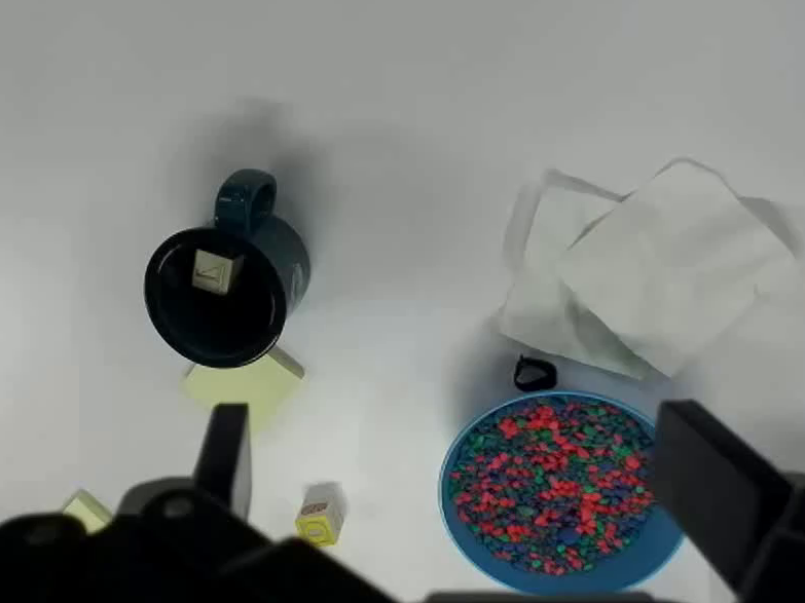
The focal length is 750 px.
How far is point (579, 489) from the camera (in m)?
0.581
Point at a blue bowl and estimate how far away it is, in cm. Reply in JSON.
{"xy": [622, 569], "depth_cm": 57.1}
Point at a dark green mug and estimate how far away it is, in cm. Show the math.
Position in the image: (229, 269)
Edge pixels: (169, 343), (288, 224)
Size in pixels = √((288 - 169)² + (343 - 224)²) = 168 px
Real size ≈ 12.7 cm
Distance from the camera = focal length × real size / size in pixels = 750 × 12.7 / 168 = 56.7 cm
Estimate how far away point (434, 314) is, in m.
0.589
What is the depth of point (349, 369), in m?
0.625
